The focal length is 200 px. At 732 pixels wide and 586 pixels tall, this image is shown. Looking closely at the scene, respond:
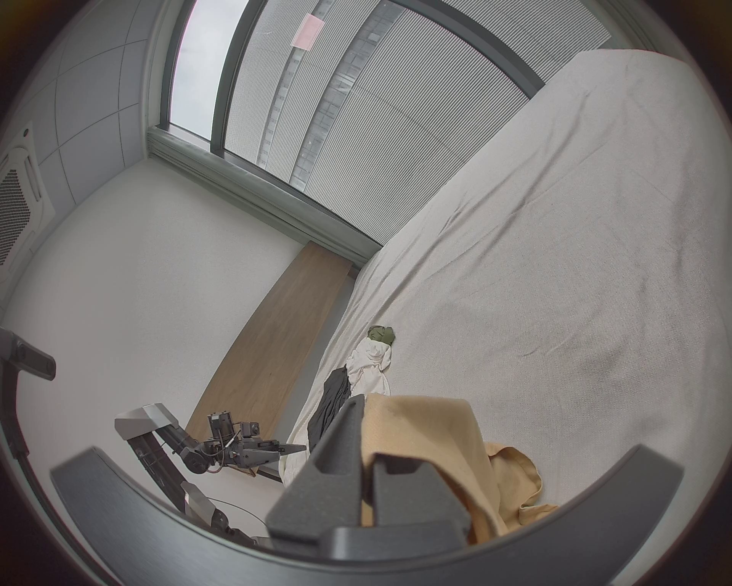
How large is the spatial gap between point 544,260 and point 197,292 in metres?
1.49

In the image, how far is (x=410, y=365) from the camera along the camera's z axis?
430 mm

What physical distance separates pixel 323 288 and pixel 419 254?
806 mm

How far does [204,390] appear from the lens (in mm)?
738

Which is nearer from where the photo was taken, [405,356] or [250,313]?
[405,356]

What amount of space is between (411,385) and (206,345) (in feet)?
3.53

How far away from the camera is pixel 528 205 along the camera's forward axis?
12.57 inches

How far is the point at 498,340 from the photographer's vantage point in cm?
26.5

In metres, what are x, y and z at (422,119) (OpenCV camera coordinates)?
(0.309, -0.943, 0.829)

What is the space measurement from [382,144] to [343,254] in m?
0.82

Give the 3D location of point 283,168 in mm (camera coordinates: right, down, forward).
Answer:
(-606, -935, 1256)

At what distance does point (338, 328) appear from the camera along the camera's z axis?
1164 mm

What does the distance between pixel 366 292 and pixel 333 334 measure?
39.1 cm

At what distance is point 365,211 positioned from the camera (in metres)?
1.35

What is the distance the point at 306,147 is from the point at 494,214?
1.26m

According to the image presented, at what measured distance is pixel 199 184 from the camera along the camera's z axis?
1256 millimetres

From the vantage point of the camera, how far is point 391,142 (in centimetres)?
96.9

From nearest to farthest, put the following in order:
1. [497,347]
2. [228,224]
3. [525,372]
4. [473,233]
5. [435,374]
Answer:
[525,372] < [497,347] < [435,374] < [473,233] < [228,224]

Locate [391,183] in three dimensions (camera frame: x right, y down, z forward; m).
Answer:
(0.169, -0.701, 1.152)

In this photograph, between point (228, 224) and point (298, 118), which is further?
point (228, 224)

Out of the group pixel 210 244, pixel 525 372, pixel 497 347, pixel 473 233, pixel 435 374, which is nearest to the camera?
pixel 525 372

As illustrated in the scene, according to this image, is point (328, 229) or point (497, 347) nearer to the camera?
point (497, 347)

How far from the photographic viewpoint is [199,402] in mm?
696
